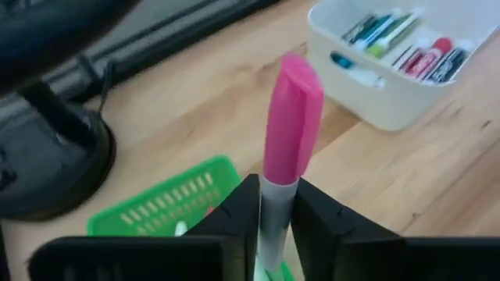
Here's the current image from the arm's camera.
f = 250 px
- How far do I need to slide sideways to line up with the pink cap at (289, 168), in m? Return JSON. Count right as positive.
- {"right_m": 0.002}
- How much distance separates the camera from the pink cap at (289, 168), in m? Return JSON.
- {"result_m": 0.081}
